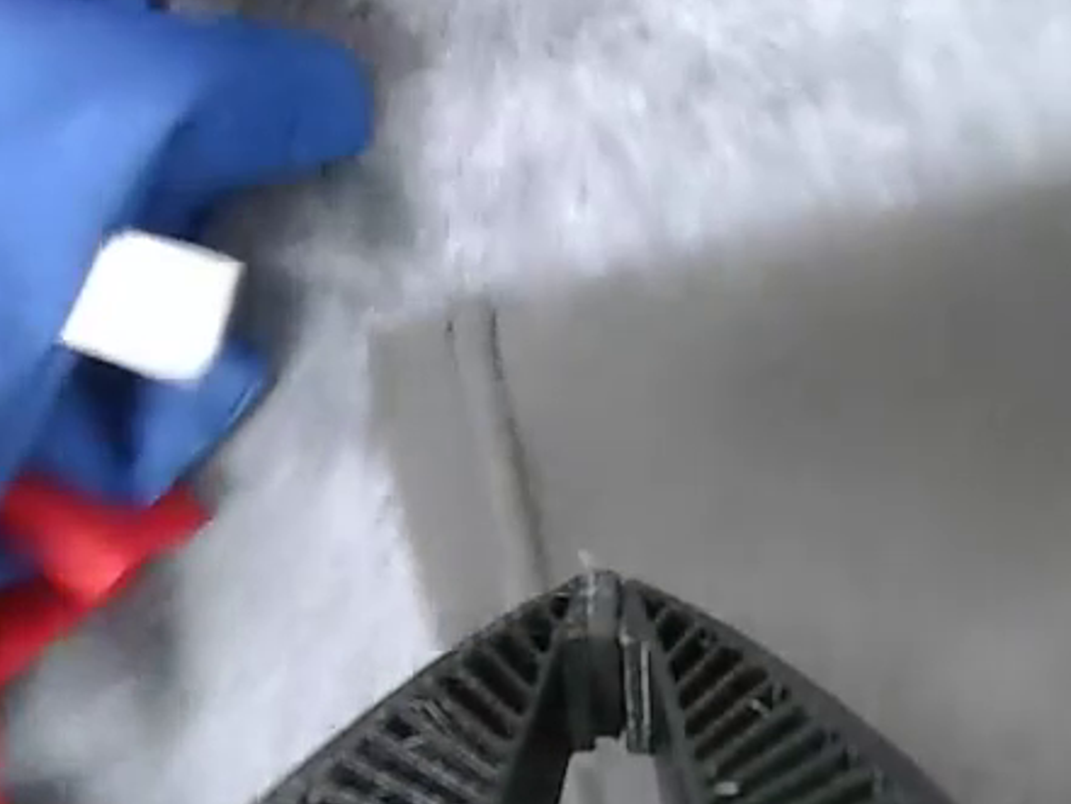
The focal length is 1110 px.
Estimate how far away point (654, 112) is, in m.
0.164
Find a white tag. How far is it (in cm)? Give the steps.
Position in the image: (151, 302)
Opposite edges: (131, 371), (172, 241)
Apparent size = √((172 − 131)² + (371 − 241)²) = 136 px
Real size ≈ 1.6 cm
Depth = focal length × real size ÷ apparent size = 1110 × 1.6 ÷ 136 = 13.1 cm
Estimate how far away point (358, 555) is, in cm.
17.2
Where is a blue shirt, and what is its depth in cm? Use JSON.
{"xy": [78, 129], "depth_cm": 12.6}
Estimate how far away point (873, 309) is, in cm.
16.5
